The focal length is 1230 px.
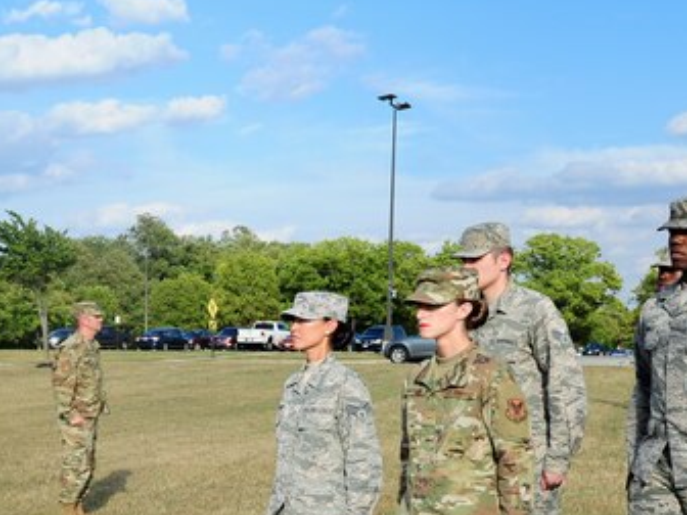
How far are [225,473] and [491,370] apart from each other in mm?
11469

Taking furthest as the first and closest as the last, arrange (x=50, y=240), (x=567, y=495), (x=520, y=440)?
1. (x=50, y=240)
2. (x=567, y=495)
3. (x=520, y=440)

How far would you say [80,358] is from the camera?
38.4 feet

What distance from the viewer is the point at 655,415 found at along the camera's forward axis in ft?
18.5

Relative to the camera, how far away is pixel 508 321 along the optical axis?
613 centimetres

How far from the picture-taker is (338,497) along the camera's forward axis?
534 cm

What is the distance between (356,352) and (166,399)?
3132 cm

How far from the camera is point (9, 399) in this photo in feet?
104

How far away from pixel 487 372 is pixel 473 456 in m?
0.32

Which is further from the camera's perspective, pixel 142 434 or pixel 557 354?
pixel 142 434

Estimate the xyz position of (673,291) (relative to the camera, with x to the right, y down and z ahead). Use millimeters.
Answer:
(1497, 163, 5827)

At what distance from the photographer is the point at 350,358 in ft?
170

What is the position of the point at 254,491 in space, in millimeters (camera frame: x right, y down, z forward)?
(-1002, 2655, 13771)

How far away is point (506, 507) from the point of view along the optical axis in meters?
4.63

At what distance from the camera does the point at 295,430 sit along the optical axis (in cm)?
543

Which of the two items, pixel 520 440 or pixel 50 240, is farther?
pixel 50 240

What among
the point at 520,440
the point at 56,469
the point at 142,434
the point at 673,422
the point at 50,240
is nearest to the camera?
the point at 520,440

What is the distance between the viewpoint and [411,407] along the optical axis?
478 cm

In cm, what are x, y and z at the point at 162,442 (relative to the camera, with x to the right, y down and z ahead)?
(-302, 310, 2026)

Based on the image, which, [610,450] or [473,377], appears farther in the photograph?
[610,450]

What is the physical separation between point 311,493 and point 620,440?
15278 mm

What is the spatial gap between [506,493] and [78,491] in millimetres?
7778

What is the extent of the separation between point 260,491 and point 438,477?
9413mm
